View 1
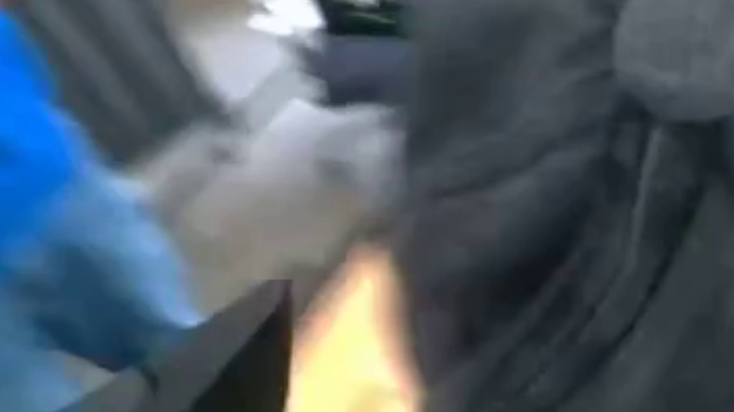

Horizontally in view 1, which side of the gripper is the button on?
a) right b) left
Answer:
a
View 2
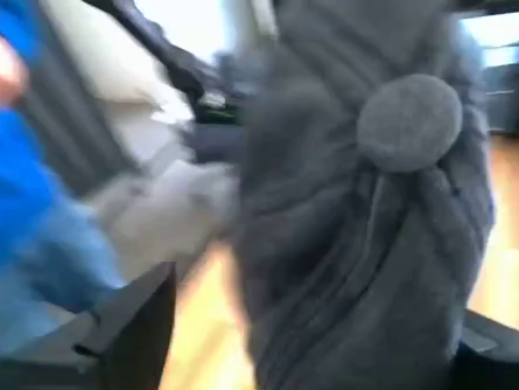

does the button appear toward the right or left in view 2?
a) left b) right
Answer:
b
